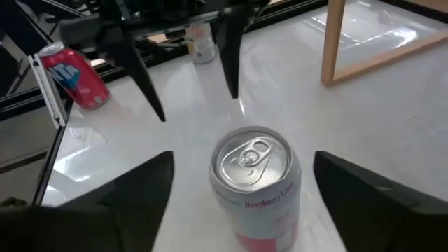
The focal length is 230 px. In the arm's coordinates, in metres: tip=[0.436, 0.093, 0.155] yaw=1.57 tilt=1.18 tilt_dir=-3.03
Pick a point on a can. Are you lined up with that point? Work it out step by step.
Can: at (255, 185)
Spot straight below the gripper: (259, 206)
Offset right in the picture ~ 0.000 m
Offset up in the picture ~ 0.007 m
Picture right, in the arm's axes = (cos(yaw), sin(yaw)) = (cos(1.57), sin(1.57)) = (0.001, 1.000)
Picture up, in the arm's axes = (-sin(yaw), cos(yaw)) = (-1.000, 0.001)
Move = offset right * picture right + offset up * picture up = 0.000 * (0.001, 1.000) + 0.007 * (-1.000, 0.001) = (-0.007, 0.000) m
New position = tip + move = (0.436, 0.093) + (-0.007, 0.000) = (0.429, 0.093) m
Length of the move = sqrt((-0.007)**2 + 0.000**2) = 0.007 m
Lined up (within 0.02 m)? 0.007 < 0.02, so yes
